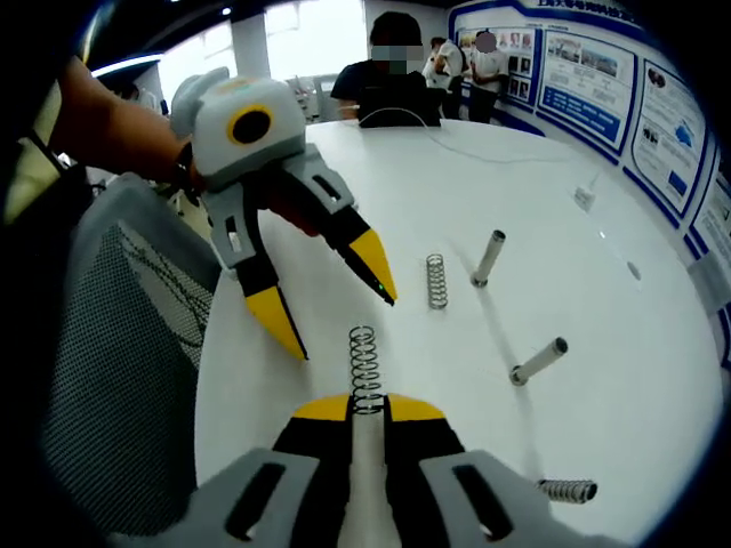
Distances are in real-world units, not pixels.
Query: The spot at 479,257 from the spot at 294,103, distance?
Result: 21.5 cm.
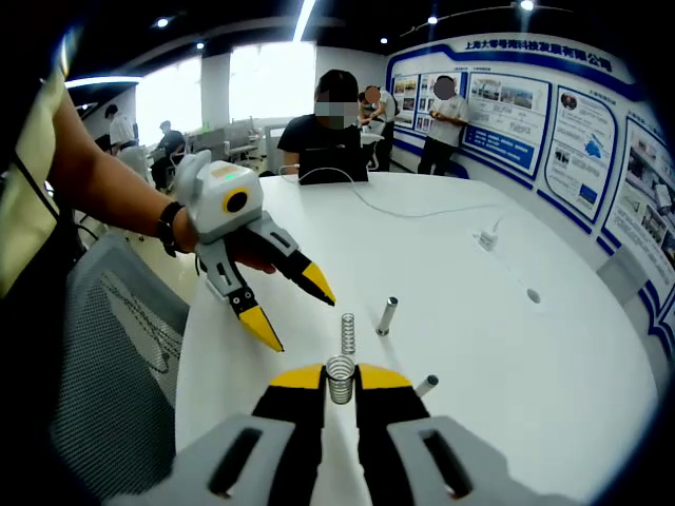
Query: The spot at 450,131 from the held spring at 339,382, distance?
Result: 280.0 cm.
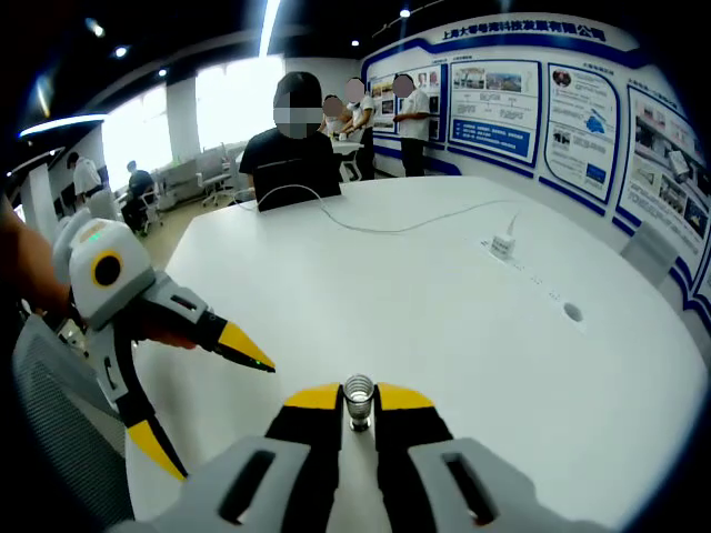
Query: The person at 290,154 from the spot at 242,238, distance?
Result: 51.8 cm.
